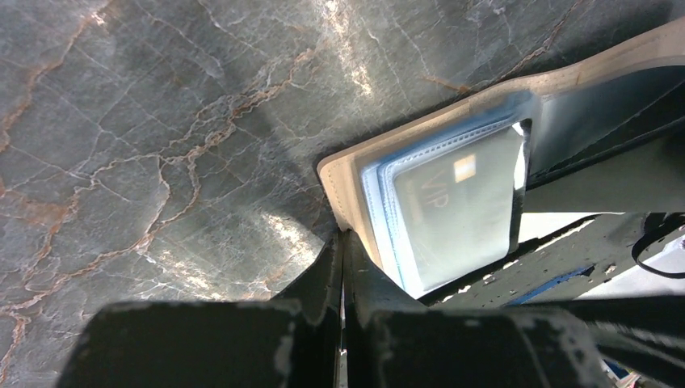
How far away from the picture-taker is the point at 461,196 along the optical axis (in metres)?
0.14

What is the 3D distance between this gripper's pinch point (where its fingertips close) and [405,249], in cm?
2.7

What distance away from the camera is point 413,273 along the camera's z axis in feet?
0.54

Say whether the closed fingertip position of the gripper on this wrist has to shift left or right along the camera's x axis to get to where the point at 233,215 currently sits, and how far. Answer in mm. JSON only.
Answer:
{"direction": "left", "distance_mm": 39}

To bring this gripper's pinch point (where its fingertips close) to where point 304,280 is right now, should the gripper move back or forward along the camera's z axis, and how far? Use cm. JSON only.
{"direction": "back", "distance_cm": 5.7}

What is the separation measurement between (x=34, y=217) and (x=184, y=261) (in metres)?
0.05

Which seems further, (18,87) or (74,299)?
(74,299)

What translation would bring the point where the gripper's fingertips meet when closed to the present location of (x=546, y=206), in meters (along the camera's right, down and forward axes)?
(0.091, -0.013, 0.007)

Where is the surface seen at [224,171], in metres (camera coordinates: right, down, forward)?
(-0.040, -0.008, 0.112)

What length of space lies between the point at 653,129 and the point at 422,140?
0.250ft

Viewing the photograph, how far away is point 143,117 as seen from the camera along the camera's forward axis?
0.306ft

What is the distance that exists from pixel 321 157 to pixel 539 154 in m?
0.09

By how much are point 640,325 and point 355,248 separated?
86mm

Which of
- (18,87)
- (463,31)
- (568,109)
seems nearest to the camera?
(18,87)

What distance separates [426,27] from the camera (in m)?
0.10

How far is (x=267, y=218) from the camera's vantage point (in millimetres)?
130

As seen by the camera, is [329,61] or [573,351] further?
[329,61]

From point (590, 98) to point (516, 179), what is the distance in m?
0.04

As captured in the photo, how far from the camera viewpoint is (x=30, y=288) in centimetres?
11.5

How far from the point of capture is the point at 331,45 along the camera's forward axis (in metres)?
0.10

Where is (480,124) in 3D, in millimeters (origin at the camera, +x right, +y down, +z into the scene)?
(47, -25, 124)

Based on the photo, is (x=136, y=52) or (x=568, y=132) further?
(x=568, y=132)

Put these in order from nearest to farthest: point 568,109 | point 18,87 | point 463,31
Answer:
point 18,87
point 463,31
point 568,109

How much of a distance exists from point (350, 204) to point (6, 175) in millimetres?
100

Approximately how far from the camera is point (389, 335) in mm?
32

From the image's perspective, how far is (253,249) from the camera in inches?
5.42

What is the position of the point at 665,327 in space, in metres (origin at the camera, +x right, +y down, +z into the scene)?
(0.088, 0.036, 0.096)
